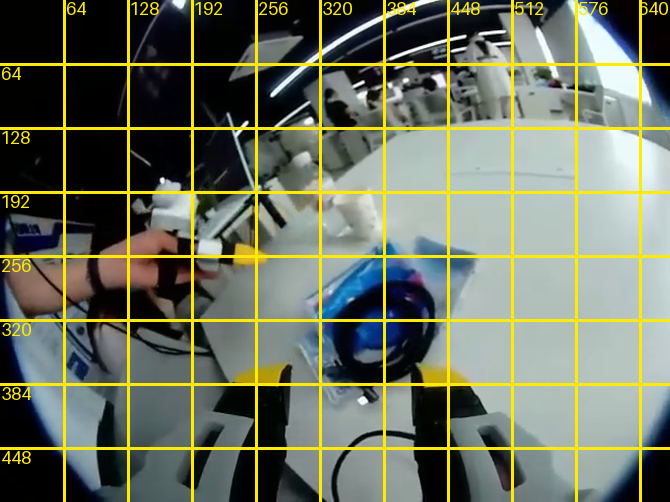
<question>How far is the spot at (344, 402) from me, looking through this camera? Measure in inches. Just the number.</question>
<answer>7.3</answer>
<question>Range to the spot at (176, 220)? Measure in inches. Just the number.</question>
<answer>8.9</answer>
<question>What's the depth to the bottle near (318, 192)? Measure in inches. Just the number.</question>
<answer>14.9</answer>
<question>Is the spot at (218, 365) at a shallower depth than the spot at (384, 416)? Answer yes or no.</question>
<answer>No</answer>
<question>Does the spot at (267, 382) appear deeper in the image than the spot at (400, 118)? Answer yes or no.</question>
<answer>No</answer>
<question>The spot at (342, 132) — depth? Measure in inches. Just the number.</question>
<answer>116.4</answer>
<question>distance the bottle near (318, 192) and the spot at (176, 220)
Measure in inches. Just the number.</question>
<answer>9.5</answer>
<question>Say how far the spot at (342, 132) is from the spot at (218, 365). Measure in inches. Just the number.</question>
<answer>133.9</answer>
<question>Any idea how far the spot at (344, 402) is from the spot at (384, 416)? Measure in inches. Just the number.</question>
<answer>1.7</answer>
